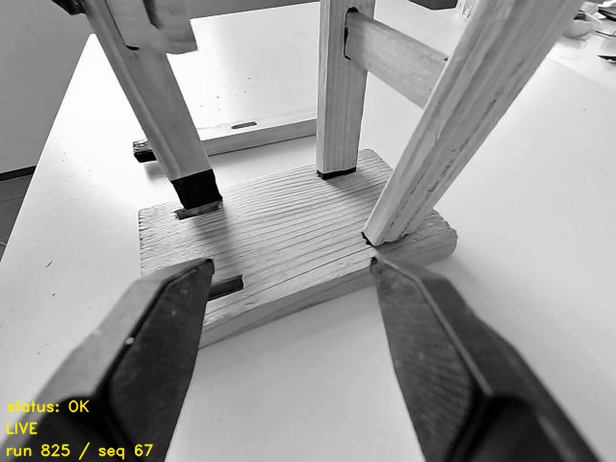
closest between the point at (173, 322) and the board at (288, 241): The point at (173, 322).
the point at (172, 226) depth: 24 cm.
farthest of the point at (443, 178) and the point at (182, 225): The point at (182, 225).
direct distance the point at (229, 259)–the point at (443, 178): 15 cm.
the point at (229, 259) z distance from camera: 21 cm.
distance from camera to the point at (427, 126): 14 cm.
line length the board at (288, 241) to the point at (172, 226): 10 cm.
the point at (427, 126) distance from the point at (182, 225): 19 cm.
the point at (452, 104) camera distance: 13 cm.
